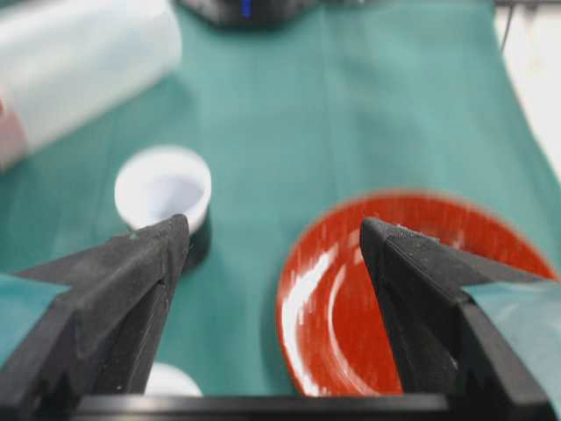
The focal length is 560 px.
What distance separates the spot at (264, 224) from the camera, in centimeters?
roughly 55.1 cm
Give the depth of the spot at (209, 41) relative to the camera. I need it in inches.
roughly 28.4 in
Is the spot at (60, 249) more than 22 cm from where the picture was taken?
yes
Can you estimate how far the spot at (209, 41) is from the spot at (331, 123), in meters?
roughly 0.208 m
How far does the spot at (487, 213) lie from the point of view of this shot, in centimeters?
roughly 53.5 cm
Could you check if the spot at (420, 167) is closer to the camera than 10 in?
no
